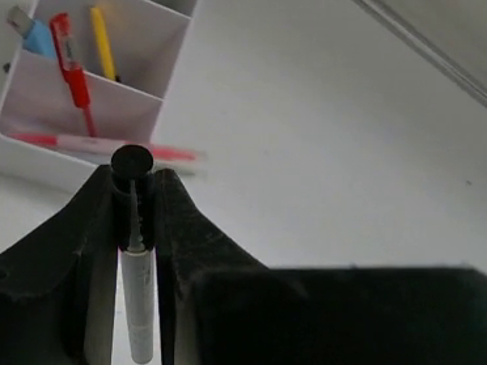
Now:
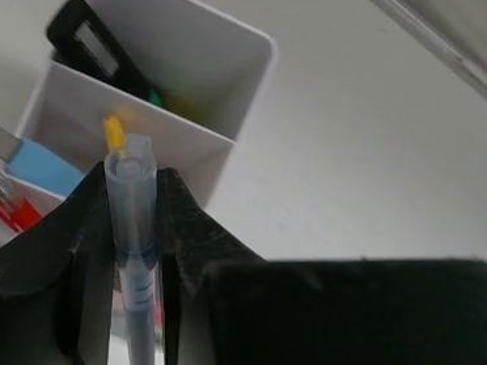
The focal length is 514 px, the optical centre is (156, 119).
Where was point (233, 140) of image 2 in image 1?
[189, 16]
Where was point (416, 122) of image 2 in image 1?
[321, 35]
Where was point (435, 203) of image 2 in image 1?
[339, 95]
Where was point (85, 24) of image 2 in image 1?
out of view
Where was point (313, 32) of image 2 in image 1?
out of view
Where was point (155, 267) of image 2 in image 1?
moved
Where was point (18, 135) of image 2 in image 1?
[31, 16]
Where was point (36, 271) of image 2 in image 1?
on the gripper
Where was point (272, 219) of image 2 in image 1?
[217, 109]
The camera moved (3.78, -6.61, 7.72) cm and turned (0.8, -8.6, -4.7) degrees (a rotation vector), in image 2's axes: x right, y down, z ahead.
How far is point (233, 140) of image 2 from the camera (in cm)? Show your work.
Match in image 1: (189, 16)
Lens distortion: small
Without the rotation = (189, 16) rotated by (-0.8, 8.6, 4.7) degrees = (276, 28)
Disparity in y = 28 - 140 = -112 px
Pixels from centre = 28 - 119 = -91 px
Depth = (focal length * move down - pixels from centre * move ahead) / disparity = (514 * (-6.61) - (-91) * 7.72) / (-112) = (-3397.54 - (-702.52)) / (-112) = -2695.02 / (-112) = 24.1 cm
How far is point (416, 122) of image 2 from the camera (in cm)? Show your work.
Match in image 1: (321, 35)
Lens distortion: small
Without the rotation = (321, 35) rotated by (-0.8, 8.6, 4.7) degrees = (417, 55)
Disparity in y = 55 - 122 = -67 px
Pixels from centre = 55 - 119 = -64 px
Depth = (focal length * move down - pixels from centre * move ahead) / disparity = (514 * (-6.61) - (-64) * 7.72) / (-67) = (-3397.54 - (-494.08)) / (-67) = -2903.46 / (-67) = 43.3 cm
